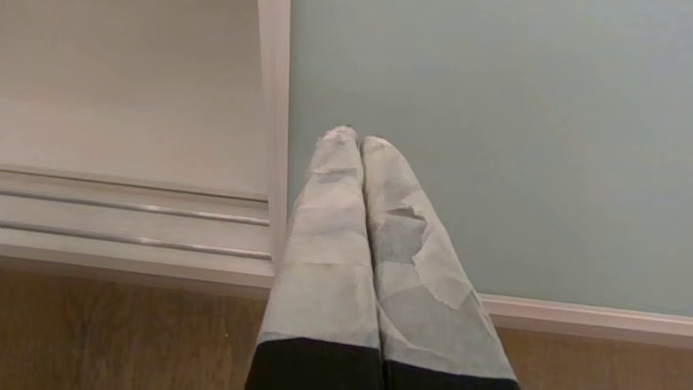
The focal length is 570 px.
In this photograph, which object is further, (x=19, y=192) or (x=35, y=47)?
(x=35, y=47)

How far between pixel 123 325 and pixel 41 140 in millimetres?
251

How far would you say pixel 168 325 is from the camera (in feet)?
2.25

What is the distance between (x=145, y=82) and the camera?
2.393ft

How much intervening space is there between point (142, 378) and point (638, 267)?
541 millimetres

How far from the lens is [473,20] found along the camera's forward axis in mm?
280

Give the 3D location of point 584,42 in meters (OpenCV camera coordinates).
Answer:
(0.118, -0.076, 0.291)

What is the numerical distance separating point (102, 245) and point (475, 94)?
49.3cm

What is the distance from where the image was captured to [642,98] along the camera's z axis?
329 millimetres

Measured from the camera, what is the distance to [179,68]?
74.5 centimetres

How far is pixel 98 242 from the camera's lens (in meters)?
0.65

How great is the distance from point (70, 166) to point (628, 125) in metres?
0.60

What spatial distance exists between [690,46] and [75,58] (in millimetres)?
696

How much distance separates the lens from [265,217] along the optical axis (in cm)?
68.0

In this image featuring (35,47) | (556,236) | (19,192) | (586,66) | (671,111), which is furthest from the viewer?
(35,47)

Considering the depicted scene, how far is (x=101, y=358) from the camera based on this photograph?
2.171 ft

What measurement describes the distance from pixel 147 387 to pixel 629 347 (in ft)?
1.95

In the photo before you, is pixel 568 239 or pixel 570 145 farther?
pixel 568 239

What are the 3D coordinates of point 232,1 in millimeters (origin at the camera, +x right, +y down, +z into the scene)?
(-163, -277, 802)

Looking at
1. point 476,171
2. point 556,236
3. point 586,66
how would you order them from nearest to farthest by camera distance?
point 586,66, point 476,171, point 556,236

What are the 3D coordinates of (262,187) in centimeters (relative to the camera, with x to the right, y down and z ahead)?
(-10.2, -0.9, 69.1)

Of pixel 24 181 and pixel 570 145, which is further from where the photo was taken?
pixel 24 181

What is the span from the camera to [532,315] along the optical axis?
2.243ft
